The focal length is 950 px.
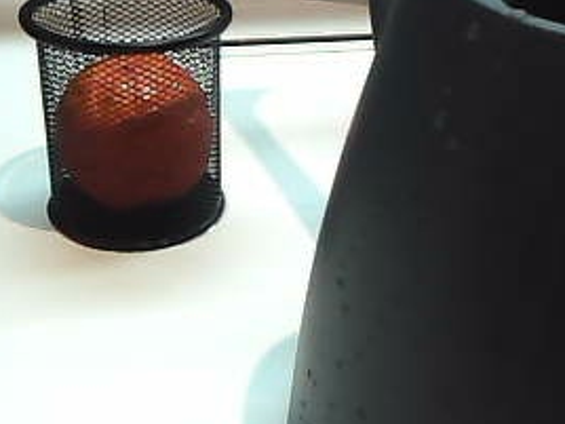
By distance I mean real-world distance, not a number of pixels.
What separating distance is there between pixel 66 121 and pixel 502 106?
0.23 meters

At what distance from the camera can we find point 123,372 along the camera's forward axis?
35.1 cm

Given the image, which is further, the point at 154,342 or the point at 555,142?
the point at 154,342

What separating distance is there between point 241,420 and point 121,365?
0.05 meters

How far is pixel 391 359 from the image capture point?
242 mm

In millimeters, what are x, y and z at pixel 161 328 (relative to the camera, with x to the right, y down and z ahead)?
(-47, 45, 374)

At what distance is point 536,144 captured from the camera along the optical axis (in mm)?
205

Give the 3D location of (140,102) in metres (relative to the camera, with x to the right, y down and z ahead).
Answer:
(-0.058, -0.044, 0.385)

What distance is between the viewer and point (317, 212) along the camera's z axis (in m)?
0.45

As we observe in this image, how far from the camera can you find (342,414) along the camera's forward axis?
0.870ft

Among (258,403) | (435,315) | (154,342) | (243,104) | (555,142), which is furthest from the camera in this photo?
(243,104)

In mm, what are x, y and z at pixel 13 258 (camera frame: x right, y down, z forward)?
(-116, 20, 412)

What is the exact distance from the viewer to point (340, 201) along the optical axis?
0.26m

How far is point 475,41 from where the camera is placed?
21.0 cm

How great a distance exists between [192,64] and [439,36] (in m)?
0.19

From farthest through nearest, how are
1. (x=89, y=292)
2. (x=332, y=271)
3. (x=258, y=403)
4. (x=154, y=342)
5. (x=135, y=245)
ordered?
(x=135, y=245) → (x=89, y=292) → (x=154, y=342) → (x=258, y=403) → (x=332, y=271)

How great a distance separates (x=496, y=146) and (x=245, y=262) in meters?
0.21

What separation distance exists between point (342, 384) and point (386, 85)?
3.27 inches

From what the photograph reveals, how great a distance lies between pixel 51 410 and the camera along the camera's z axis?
334mm

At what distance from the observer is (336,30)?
0.65m

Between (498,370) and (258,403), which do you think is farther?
(258,403)

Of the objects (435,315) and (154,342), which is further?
(154,342)

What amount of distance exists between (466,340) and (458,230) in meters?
0.03
